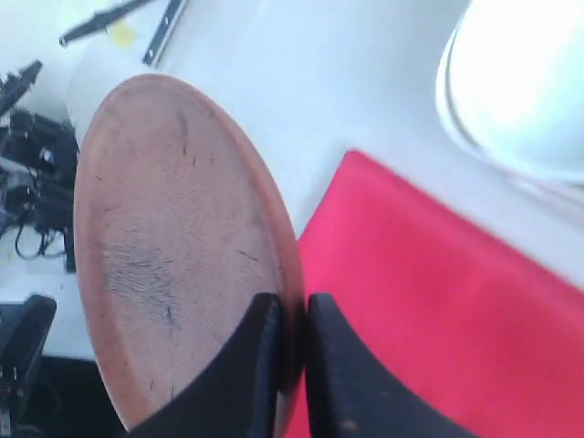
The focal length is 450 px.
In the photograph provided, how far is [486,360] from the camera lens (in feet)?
1.00

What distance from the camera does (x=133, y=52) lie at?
42.30 inches

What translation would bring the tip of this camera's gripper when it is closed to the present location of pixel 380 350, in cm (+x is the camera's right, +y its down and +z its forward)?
(7.2, 8.8, 24.8)

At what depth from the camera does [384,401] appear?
7.0 cm

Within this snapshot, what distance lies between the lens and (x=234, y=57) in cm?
75.2

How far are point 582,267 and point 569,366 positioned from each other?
0.06 meters

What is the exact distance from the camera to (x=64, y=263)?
1.26 metres

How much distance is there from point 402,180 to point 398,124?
65 mm

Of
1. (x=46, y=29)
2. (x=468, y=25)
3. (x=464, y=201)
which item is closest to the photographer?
(x=468, y=25)

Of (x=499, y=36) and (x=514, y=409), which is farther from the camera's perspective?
(x=514, y=409)

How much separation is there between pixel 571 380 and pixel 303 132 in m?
0.37

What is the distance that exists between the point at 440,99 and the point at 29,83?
1.52 metres

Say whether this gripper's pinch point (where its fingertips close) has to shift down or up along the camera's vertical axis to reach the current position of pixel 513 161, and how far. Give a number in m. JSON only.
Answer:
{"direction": "up", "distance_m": 0.050}

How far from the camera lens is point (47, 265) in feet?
4.14

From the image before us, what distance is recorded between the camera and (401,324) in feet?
1.19

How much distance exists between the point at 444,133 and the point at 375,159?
73 mm

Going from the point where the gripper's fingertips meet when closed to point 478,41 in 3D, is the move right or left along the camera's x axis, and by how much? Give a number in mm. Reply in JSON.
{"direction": "right", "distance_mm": 96}

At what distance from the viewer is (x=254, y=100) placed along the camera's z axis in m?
0.65

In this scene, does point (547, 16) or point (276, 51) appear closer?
point (547, 16)

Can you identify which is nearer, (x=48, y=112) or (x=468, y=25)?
(x=468, y=25)

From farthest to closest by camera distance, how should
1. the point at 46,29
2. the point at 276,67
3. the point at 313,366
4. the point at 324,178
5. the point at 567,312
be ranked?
the point at 46,29
the point at 276,67
the point at 324,178
the point at 567,312
the point at 313,366

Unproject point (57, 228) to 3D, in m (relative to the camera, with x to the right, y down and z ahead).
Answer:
(-0.571, 0.067, 1.116)

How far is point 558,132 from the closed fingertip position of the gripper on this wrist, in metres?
0.19

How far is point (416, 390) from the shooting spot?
0.34m

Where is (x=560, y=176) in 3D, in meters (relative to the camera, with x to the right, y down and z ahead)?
(0.106, -0.010, 0.178)

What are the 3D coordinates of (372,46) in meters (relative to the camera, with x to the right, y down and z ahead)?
(0.092, -0.172, 0.502)

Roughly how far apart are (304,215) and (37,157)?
1.39 m
